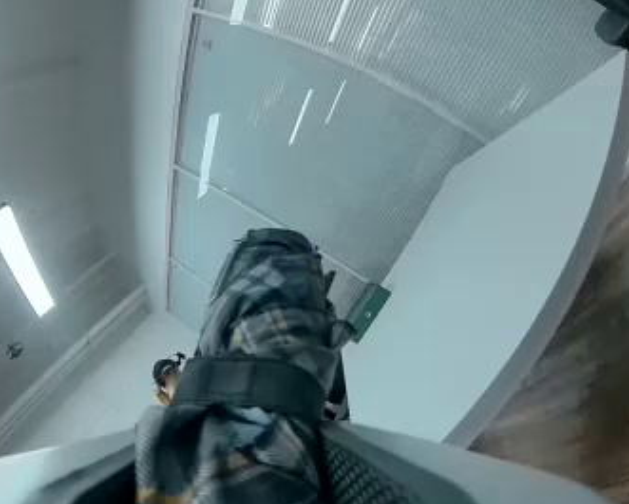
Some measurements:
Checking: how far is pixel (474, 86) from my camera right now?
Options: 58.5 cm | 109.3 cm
109.3 cm
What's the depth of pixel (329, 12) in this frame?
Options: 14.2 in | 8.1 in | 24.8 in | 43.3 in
43.3 in
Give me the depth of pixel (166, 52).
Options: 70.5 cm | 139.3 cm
139.3 cm
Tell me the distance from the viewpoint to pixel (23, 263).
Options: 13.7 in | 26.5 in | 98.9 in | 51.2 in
51.2 in
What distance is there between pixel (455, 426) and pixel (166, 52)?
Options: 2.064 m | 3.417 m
2.064 m
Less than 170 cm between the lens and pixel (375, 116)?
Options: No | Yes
Yes
